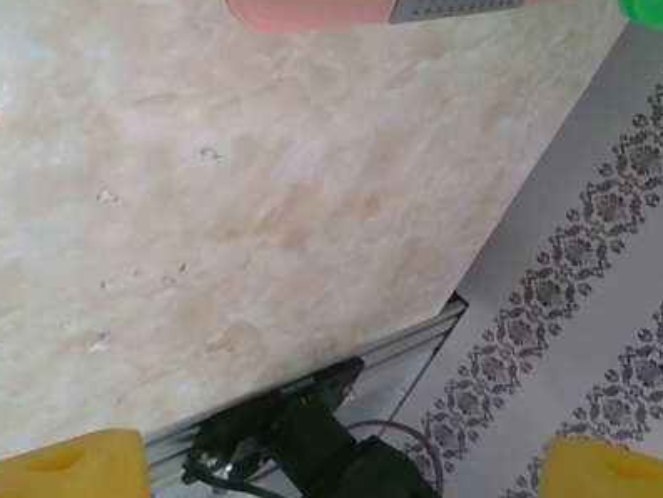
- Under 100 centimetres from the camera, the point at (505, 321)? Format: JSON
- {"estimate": true}
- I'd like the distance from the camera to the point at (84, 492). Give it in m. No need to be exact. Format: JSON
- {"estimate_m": 0.08}
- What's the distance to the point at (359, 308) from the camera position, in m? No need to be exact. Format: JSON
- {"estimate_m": 0.56}
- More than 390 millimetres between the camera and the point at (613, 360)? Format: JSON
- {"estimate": true}
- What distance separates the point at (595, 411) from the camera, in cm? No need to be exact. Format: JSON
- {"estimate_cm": 73}
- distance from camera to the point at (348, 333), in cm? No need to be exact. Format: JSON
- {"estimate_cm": 58}
